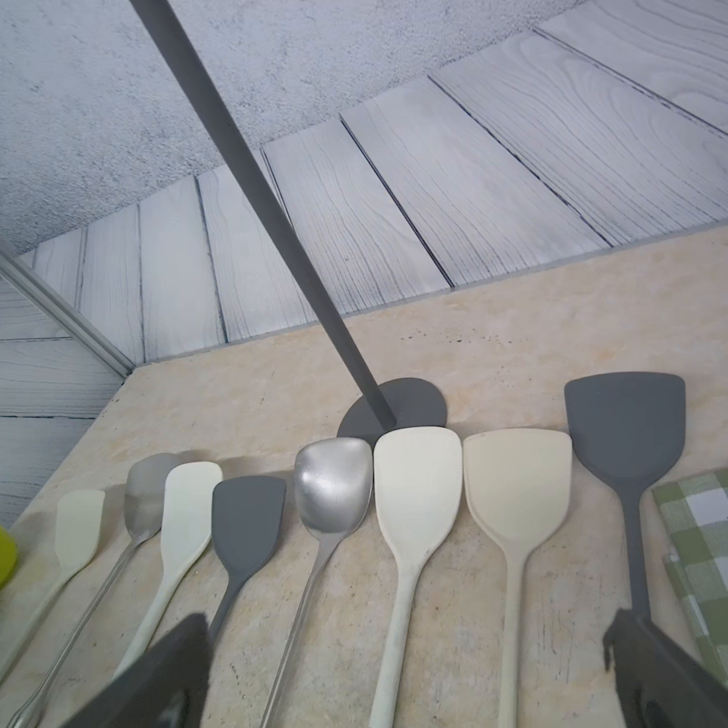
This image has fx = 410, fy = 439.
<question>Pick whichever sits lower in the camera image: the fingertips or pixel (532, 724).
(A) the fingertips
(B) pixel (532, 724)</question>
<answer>B</answer>
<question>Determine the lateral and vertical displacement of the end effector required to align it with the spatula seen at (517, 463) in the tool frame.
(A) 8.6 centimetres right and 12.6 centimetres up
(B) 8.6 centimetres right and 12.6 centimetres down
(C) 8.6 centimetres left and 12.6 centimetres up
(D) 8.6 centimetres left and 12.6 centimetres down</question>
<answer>B</answer>
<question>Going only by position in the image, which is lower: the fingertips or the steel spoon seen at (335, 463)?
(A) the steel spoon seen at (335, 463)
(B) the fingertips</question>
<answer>B</answer>
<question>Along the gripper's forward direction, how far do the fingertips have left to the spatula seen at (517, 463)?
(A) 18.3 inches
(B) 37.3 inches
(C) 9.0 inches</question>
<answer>C</answer>
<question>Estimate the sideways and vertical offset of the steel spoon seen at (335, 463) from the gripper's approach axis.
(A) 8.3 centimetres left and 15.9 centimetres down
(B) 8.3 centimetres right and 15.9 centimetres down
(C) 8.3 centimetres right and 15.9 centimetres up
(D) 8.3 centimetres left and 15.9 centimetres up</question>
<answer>A</answer>
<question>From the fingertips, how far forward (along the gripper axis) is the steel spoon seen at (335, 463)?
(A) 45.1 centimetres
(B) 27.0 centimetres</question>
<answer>B</answer>
